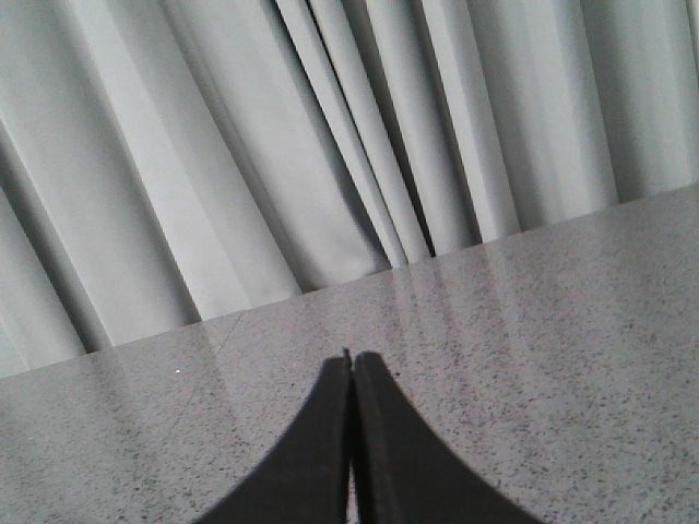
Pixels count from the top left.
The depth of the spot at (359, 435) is 0.09 meters.
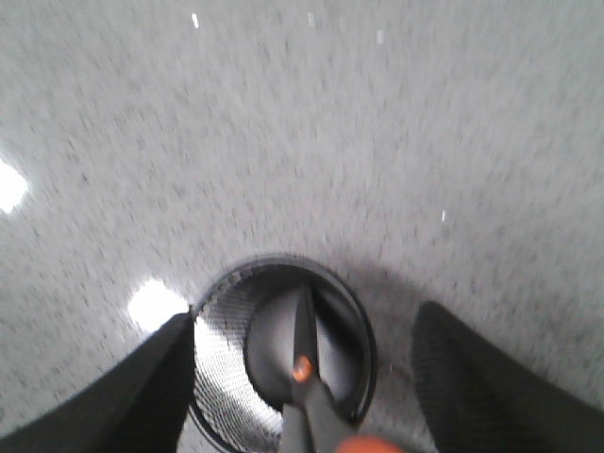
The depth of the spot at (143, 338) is 0.31 meters.
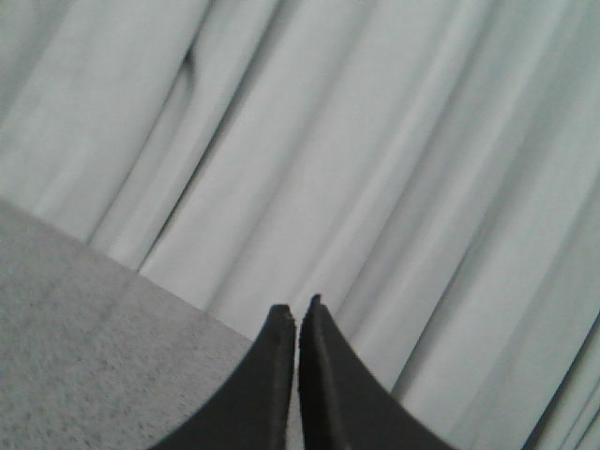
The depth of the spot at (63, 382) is 0.34 meters.
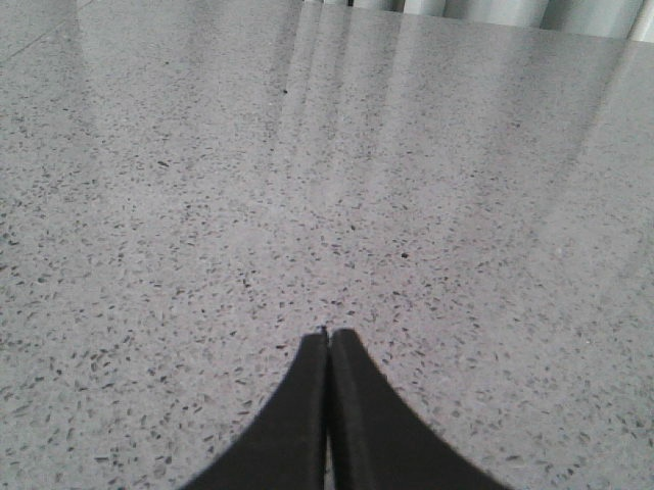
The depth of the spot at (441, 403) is 0.16 meters.
